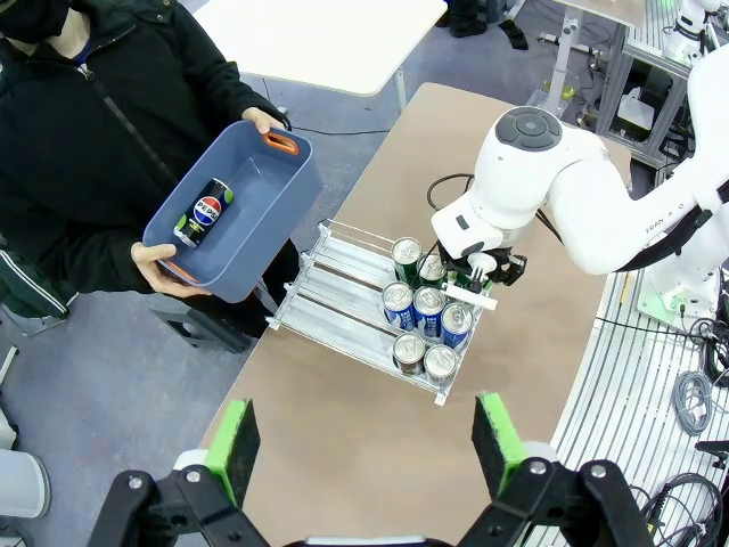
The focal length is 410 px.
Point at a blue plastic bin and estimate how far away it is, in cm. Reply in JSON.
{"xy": [269, 170], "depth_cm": 71.7}
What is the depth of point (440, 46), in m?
2.398
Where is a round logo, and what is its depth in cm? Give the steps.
Position in the image: (206, 210)
Edges: (207, 196), (207, 225)
Size in pixels = 225 − 196 = 29 px
Actual size ≈ 4.8 cm
Depth = focal length × actual size ÷ size in pixels = 410 × 4.8 ÷ 29 = 67.9 cm
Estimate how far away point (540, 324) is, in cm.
73.9
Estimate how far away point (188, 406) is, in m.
1.698
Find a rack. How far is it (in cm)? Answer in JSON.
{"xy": [333, 304], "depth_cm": 81.9}
